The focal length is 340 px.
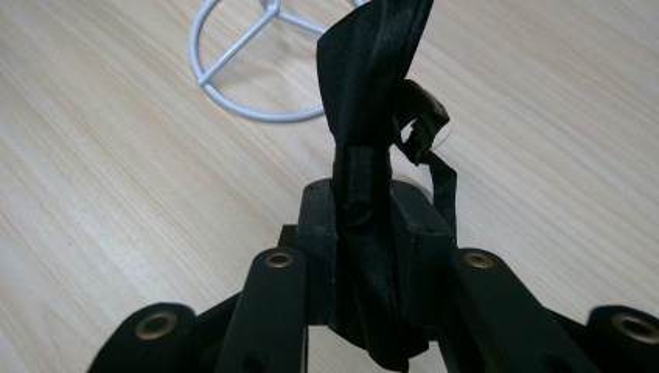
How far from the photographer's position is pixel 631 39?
0.26m

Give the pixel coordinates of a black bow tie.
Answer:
(372,117)

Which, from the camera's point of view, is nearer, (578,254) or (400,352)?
(400,352)

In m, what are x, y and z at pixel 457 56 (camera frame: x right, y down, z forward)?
(0.095, -0.096, 0.249)

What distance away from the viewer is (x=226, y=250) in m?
0.20

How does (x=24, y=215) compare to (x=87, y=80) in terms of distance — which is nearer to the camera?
(x=24, y=215)

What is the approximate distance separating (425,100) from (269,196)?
0.14 meters

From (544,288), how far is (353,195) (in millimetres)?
174

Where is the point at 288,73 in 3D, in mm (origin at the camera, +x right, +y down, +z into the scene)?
(-29, -80, 242)

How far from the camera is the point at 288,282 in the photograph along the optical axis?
65 millimetres

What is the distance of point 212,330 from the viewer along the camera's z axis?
6.4 centimetres

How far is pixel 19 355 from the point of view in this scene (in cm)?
18.6

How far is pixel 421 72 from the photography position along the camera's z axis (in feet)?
0.80

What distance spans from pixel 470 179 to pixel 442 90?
67 millimetres

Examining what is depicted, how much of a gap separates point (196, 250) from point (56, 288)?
8.3 cm

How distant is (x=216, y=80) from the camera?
0.785ft

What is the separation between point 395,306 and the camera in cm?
8.4

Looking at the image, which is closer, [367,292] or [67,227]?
[367,292]
